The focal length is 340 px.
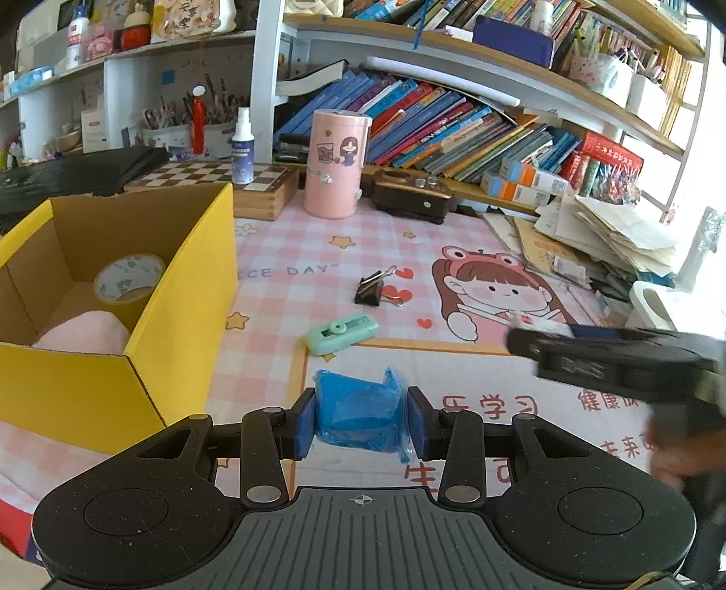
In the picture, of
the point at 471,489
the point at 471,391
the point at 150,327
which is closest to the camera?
the point at 471,489

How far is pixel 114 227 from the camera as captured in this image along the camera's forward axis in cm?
27.4

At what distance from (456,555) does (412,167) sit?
2.296 ft

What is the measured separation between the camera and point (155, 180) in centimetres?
45.7

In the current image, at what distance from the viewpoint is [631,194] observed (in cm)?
59.2

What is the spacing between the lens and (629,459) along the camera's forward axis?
0.774ft

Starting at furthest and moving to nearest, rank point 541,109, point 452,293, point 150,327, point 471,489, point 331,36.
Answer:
1. point 541,109
2. point 331,36
3. point 452,293
4. point 150,327
5. point 471,489

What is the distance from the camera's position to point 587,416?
10.84 inches

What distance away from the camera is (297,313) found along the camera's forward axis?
331mm

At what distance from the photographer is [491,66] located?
1.695 ft

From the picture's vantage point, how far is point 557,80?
1.422 ft

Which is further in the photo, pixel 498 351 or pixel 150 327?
pixel 498 351

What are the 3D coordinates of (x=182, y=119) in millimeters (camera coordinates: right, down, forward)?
(-439, -467, 633)

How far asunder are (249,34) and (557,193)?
2.265 feet

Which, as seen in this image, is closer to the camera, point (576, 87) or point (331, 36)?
point (576, 87)

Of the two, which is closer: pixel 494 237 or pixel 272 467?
pixel 272 467

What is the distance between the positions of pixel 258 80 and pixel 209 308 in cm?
44.7

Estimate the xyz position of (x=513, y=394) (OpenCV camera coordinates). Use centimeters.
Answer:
(13.9, 7.6, 28.9)

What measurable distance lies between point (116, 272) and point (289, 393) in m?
0.230

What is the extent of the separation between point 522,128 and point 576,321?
1.392ft

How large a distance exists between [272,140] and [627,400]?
2.229 ft

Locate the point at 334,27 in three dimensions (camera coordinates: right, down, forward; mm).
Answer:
(-54, -504, 441)

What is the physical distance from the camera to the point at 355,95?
0.552 metres
